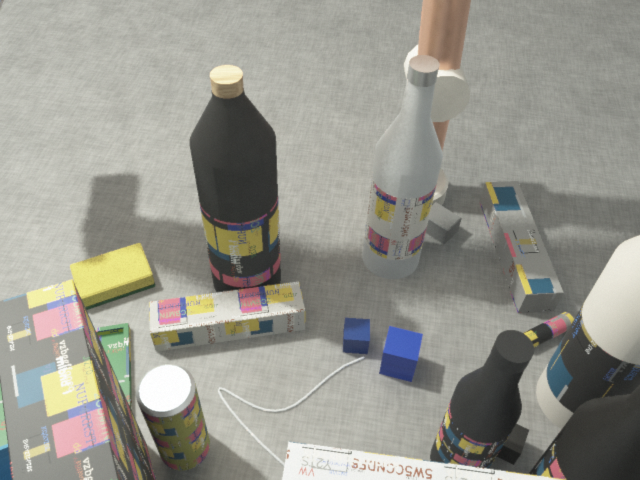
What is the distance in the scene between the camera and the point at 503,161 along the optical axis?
980mm

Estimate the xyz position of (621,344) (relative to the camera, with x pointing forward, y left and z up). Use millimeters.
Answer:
(564, -269, -93)

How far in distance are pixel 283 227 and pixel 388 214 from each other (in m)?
0.193

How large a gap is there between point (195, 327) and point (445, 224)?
357 mm

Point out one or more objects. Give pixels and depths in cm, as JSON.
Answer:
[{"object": "sponge", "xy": [112, 276], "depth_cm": 78.3}, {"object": "bottle", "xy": [404, 179], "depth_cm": 68.9}]

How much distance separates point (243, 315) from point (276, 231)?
0.105m

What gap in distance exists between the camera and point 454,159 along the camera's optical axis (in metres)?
0.980

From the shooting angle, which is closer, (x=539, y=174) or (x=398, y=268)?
(x=398, y=268)

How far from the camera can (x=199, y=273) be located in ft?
2.701

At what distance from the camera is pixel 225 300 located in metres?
0.746

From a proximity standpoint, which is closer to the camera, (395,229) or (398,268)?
(395,229)

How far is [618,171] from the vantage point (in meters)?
0.972

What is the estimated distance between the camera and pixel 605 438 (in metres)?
0.465

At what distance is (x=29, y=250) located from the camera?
0.841 metres

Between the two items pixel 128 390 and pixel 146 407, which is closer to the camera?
pixel 146 407

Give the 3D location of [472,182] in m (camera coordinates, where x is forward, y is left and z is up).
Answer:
(0.947, -0.228, 0.086)

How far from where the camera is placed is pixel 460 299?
2.647ft

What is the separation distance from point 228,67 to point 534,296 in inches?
17.79
